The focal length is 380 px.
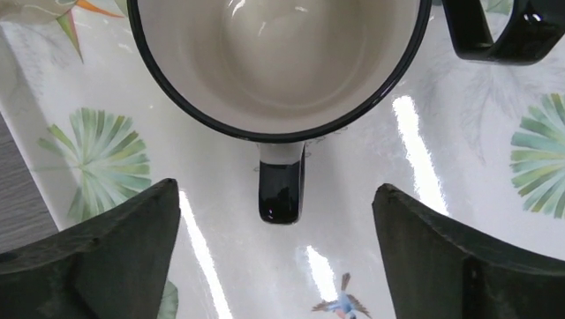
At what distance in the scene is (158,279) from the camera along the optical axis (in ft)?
0.417

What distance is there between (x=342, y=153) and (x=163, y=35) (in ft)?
0.396

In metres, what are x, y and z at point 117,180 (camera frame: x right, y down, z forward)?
(-0.097, 0.012, 0.224)

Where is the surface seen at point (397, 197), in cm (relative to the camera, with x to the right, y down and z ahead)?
(3.7, 1.2, 12.4)

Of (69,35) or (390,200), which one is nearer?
(390,200)

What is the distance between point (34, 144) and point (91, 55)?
0.199 ft

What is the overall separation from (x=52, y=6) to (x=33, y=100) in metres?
0.058

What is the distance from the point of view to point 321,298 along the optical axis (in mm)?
224

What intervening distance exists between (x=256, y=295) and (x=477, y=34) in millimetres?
178

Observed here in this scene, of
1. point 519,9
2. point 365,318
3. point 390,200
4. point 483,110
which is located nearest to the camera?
point 519,9

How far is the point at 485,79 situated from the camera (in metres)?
0.197

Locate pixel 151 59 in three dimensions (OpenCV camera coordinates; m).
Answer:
(-0.039, -0.030, 0.111)

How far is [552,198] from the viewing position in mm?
204

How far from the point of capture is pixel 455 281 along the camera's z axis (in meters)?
0.082

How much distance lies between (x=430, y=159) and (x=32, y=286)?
18.8 centimetres

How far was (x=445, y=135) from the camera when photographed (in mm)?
203

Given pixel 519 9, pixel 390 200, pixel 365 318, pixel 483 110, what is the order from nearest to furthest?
1. pixel 519 9
2. pixel 390 200
3. pixel 483 110
4. pixel 365 318

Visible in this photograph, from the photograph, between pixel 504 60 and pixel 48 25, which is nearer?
pixel 504 60

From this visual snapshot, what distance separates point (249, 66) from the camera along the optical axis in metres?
0.146

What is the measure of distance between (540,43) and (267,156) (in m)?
0.084

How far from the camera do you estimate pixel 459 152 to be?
20.4 cm

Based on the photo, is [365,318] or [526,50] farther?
[365,318]

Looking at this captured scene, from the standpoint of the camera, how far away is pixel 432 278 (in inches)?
3.71
